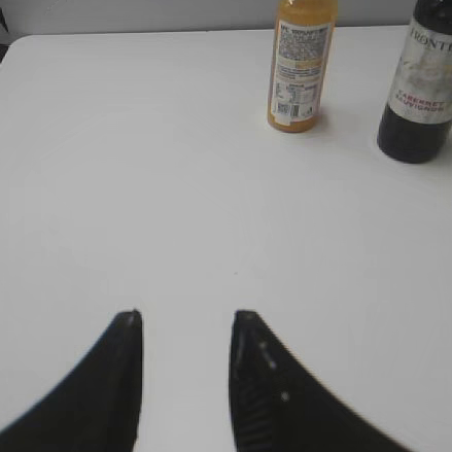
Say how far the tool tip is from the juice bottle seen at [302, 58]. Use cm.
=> Looks like 34.0 cm.
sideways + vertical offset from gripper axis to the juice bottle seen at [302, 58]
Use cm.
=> It's 9.7 cm right and 4.7 cm up in the gripper's frame.
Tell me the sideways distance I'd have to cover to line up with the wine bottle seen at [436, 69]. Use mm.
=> Close to 184 mm right.
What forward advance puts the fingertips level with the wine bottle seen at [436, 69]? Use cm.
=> 28.2 cm along the approach axis.
